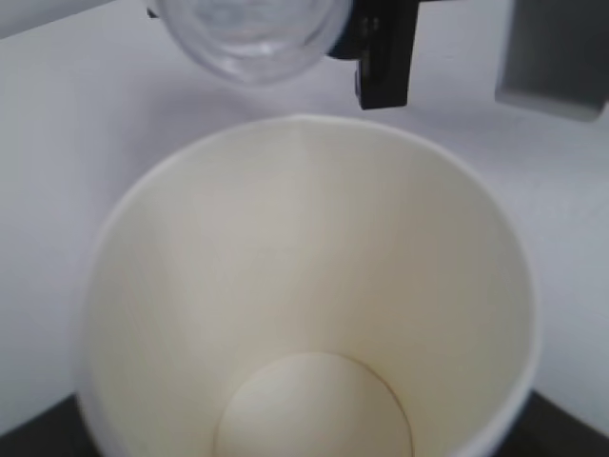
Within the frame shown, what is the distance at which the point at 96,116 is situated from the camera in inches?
11.74

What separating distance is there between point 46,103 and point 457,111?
266mm

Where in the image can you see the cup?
[305,286]

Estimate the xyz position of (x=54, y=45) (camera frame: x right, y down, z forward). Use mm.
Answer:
(-188, -126, 355)

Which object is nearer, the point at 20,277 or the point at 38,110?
the point at 20,277

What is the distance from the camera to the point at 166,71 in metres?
0.332

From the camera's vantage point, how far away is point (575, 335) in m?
0.200

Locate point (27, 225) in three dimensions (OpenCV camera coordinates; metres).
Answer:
(-0.141, 0.006, 0.239)

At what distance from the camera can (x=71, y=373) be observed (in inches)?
7.39

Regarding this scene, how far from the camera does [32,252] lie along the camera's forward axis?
0.228 m

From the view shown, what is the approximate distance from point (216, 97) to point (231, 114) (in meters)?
0.022

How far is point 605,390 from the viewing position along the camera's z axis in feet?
0.605

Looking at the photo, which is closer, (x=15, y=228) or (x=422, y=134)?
(x=15, y=228)

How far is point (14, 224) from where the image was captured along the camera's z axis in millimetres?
240

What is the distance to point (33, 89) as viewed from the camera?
12.53 inches

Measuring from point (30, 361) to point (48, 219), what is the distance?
7.9 centimetres

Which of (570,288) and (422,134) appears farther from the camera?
(422,134)

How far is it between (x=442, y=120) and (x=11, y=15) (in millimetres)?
340
